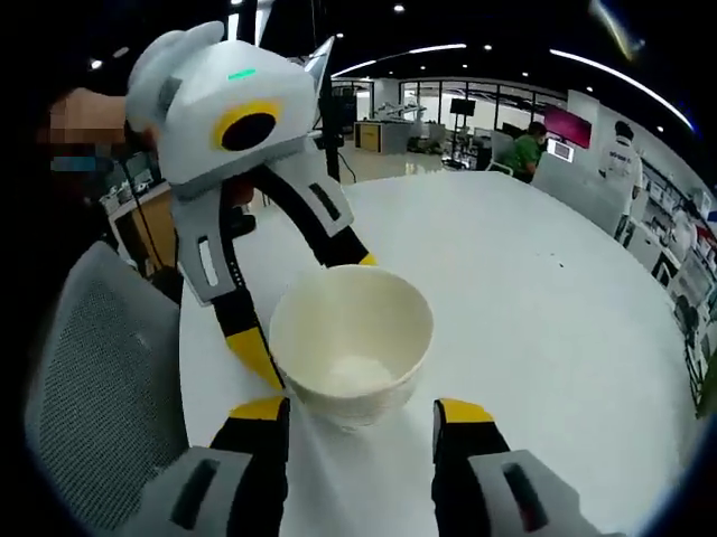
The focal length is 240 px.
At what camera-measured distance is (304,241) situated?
379 millimetres

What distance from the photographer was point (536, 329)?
0.230 m

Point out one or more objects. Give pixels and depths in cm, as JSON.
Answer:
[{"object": "cup", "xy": [352, 341], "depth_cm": 13.2}]

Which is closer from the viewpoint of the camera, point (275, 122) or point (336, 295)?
point (275, 122)

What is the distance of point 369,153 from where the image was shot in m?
3.887

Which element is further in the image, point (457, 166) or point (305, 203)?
point (457, 166)

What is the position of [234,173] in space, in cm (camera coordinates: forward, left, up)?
(9.9, 6.4, 5.7)

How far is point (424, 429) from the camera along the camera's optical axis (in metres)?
0.164

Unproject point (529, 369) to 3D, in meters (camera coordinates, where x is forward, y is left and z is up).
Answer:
(0.192, -0.181, -0.090)

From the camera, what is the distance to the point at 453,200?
0.517m

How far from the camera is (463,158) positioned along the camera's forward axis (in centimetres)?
372.6

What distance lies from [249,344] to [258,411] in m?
0.045

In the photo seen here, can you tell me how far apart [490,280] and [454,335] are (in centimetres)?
12.2

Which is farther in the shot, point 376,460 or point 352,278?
point 376,460

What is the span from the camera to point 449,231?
1.311 feet

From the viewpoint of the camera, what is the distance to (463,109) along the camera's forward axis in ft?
9.700

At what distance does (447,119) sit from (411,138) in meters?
1.043

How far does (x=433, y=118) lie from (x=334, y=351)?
217.63 inches
